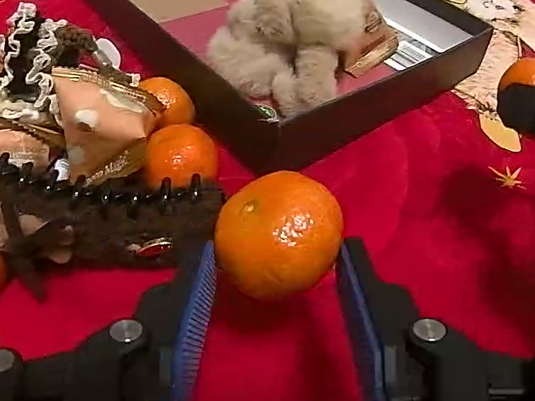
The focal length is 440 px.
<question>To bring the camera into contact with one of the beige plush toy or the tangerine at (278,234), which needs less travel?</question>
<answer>the tangerine</answer>
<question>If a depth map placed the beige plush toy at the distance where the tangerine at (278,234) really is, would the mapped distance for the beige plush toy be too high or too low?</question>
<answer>too low</answer>
